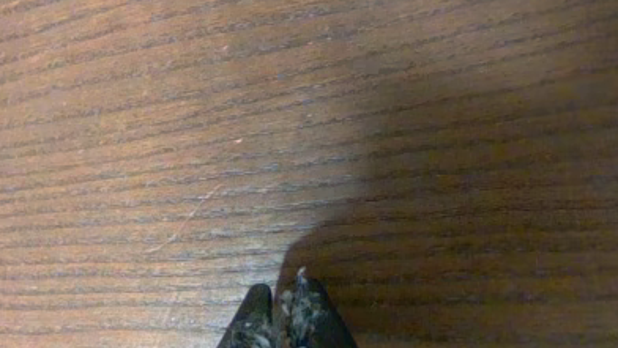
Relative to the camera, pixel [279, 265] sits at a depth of 0.10 metres.
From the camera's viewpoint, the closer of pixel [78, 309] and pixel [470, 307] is pixel [470, 307].
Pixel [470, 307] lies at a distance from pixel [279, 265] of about 0.04 metres.
